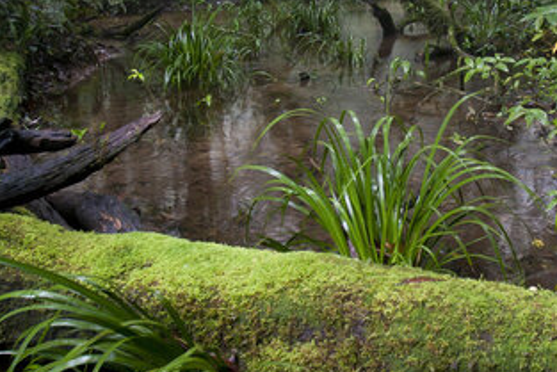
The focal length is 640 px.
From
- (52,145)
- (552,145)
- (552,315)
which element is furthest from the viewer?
(552,145)

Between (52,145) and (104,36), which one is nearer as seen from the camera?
(52,145)

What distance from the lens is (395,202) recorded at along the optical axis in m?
2.53

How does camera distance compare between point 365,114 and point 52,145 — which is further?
point 365,114

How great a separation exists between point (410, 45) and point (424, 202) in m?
6.60

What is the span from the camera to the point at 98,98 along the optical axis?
638 centimetres

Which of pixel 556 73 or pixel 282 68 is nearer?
pixel 556 73

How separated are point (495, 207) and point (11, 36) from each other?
4.50 metres

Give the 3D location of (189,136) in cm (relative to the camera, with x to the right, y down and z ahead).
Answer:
(-69, -40, 519)

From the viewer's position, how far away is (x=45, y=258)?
2.23m

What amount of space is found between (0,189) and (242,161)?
1959 mm

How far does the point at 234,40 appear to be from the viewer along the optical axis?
733 centimetres

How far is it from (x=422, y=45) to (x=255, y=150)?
4.82 meters

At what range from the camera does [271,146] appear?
478 cm

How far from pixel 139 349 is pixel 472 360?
0.87m

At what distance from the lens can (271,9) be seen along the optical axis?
33.2ft

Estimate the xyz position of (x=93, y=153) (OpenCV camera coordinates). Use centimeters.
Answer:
(-77, -14, 285)

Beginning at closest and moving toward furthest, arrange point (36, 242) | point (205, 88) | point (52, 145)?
point (36, 242) → point (52, 145) → point (205, 88)

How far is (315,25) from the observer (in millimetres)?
8695

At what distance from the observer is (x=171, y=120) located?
18.5 ft

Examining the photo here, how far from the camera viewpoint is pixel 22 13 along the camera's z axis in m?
6.12

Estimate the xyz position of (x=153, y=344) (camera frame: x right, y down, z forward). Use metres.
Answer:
(-0.32, 0.42, 1.81)

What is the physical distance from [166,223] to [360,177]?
1.45 m
